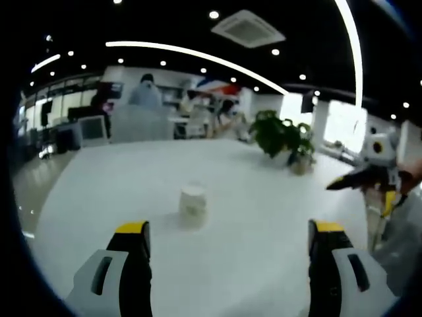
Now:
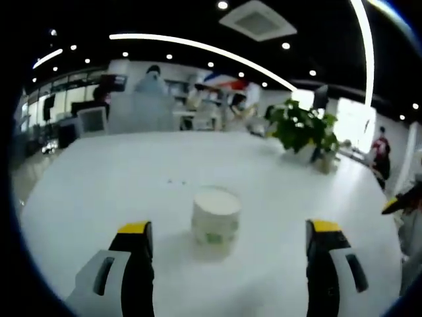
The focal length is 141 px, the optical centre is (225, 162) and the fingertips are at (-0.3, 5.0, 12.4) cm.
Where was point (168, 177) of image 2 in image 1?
[162, 182]
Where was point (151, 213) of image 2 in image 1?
[149, 213]
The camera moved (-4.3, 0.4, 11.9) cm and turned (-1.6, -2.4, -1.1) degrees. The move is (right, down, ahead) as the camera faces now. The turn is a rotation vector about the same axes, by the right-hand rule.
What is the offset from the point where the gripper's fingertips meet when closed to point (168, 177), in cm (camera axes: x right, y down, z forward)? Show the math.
Match in image 1: (162, 182)
Lens distortion: small
Without the rotation = (162, 182) rotated by (1.6, 2.4, 1.1) degrees = (169, 177)
Parallax in x = 169 - 168 = 1 px, too small to triangulate
Depth ≈ 32.4 cm
Right of the camera ≈ -14.0 cm
Down from the camera ≈ 3.7 cm
From the fingertips = (right, down, depth) - fingertips = (-14.0, 3.7, 32.4) - (-0.3, 5.0, 12.4) = (-13.7, -1.3, 20.0) cm
Between the fingers? no
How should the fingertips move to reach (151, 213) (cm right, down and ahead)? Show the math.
Match in image 1: (149, 213)
Lens distortion: too large to triangulate
Depth ≈ 20.6 cm
Right of the camera ≈ -12.6 cm
Down from the camera ≈ 8.7 cm
From the fingertips = (right, down, depth) - fingertips = (-12.6, 8.7, 20.6) - (-0.3, 5.0, 12.4) = (-12.3, 3.7, 8.2) cm
Between the fingers? no
